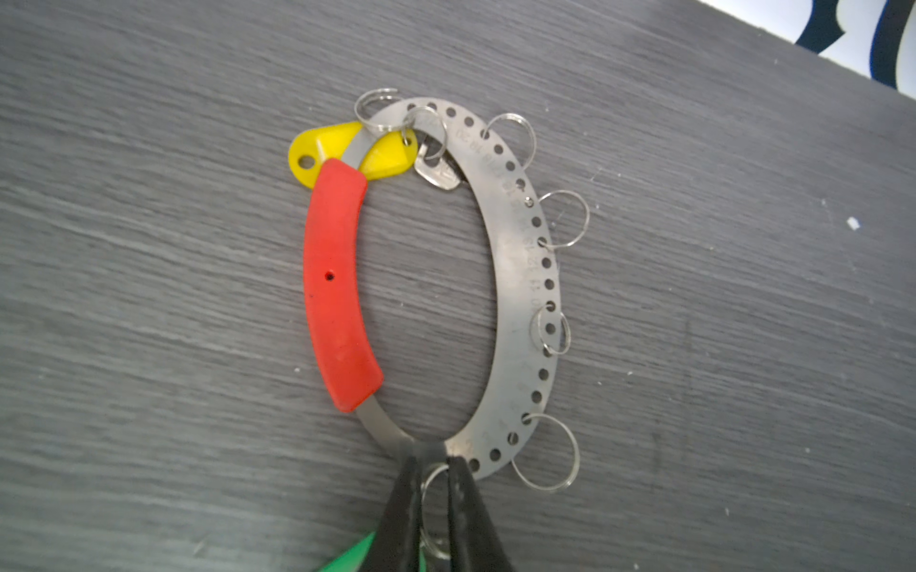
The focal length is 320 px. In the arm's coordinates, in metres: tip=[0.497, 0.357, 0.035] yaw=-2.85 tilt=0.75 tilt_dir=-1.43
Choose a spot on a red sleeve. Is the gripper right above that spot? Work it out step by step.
Red sleeve: at (334, 282)
Going straight down, the gripper lands at: (428, 460)
Gap right in the picture ≈ -0.032 m
Gap up in the picture ≈ 0.054 m
Picture right, in the arm's axes = (cos(yaw), sin(yaw)) = (cos(-2.85), sin(-2.85)) = (-0.958, -0.287)
Picture up, in the arm's axes = (-sin(yaw), cos(yaw)) = (0.287, -0.958)
Move = gap right * picture right + gap up * picture up = -0.032 * (-0.958, -0.287) + 0.054 * (0.287, -0.958) = (0.046, -0.043) m
New position = tip + move = (0.497, 0.357) + (0.046, -0.043) = (0.543, 0.314) m
Distance to move = sqrt(0.046^2 + (-0.043)^2) = 0.063 m
Lined up (within 0.02 m)? 0.063 >= 0.02, so no
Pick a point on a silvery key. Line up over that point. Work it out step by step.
Silvery key: at (439, 173)
Going straight down, the gripper lands at: (428, 460)
Gap right in the picture ≈ 0.004 m
Gap up in the picture ≈ 0.101 m
Picture right, in the arm's axes = (cos(yaw), sin(yaw)) = (cos(-2.85), sin(-2.85)) = (-0.958, -0.287)
Picture up, in the arm's axes = (-sin(yaw), cos(yaw)) = (0.287, -0.958)
Move = gap right * picture right + gap up * picture up = 0.004 * (-0.958, -0.287) + 0.101 * (0.287, -0.958) = (0.025, -0.098) m
New position = tip + move = (0.497, 0.357) + (0.025, -0.098) = (0.522, 0.259) m
Distance to move = sqrt(0.025^2 + (-0.098)^2) = 0.101 m
Already lined up (within 0.02 m)? 0.101 >= 0.02, so no
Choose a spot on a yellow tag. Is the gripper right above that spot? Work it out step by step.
Yellow tag: at (317, 148)
Going straight down, the gripper lands at: (428, 460)
Gap right in the picture ≈ -0.042 m
Gap up in the picture ≈ 0.103 m
Picture right, in the arm's axes = (cos(yaw), sin(yaw)) = (cos(-2.85), sin(-2.85)) = (-0.958, -0.287)
Picture up, in the arm's axes = (-sin(yaw), cos(yaw)) = (0.287, -0.958)
Move = gap right * picture right + gap up * picture up = -0.042 * (-0.958, -0.287) + 0.103 * (0.287, -0.958) = (0.070, -0.087) m
New position = tip + move = (0.497, 0.357) + (0.070, -0.087) = (0.567, 0.270) m
Distance to move = sqrt(0.070^2 + (-0.087)^2) = 0.112 m
Lined up (within 0.02 m)? 0.112 >= 0.02, so no
